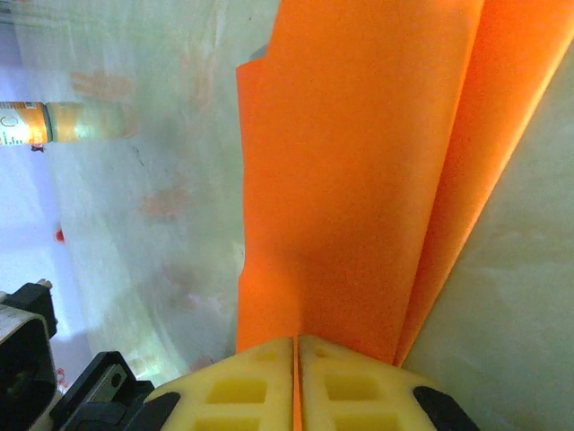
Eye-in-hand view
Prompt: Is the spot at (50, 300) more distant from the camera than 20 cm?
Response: No

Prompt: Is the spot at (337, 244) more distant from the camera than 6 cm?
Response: Yes

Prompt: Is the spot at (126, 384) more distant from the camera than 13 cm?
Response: Yes

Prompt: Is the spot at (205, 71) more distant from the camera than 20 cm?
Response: No

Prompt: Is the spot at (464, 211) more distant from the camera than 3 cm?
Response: Yes

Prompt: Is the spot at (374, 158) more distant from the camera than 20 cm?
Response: No

